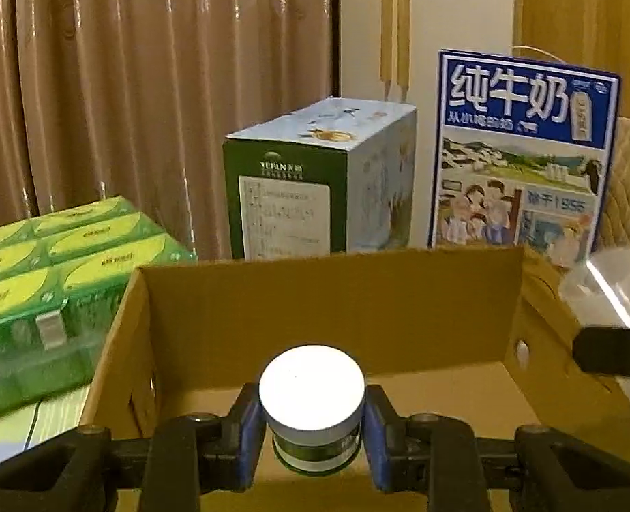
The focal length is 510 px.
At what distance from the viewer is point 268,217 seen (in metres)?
0.480

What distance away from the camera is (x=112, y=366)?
0.283 metres

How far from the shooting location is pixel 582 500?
0.205 ft

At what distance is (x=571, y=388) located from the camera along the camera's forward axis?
0.349m

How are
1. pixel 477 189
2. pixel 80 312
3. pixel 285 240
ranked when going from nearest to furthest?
pixel 80 312
pixel 285 240
pixel 477 189

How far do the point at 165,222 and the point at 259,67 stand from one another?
0.514 m

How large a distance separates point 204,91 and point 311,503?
127.6cm

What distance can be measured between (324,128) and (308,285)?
6.77 inches

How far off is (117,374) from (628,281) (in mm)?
279

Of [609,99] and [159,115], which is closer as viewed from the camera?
[609,99]

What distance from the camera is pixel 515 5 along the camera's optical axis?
60.9 centimetres

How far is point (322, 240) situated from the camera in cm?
46.7

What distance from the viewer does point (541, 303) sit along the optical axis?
389 mm

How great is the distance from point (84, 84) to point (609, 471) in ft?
4.562

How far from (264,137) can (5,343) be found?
296mm

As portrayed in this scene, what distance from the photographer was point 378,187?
1.700 feet

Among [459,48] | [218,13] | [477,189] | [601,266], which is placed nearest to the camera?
[601,266]

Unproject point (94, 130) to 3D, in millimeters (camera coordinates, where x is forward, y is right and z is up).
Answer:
(1253, -591, 340)

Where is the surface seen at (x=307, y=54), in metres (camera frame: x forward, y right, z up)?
(1.369, -0.023, 0.573)

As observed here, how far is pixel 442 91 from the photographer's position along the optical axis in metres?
0.587

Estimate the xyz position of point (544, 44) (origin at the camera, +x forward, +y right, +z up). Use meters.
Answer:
(0.634, 0.327, 0.305)

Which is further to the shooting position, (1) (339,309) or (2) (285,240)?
(2) (285,240)

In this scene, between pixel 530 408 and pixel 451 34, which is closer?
pixel 530 408
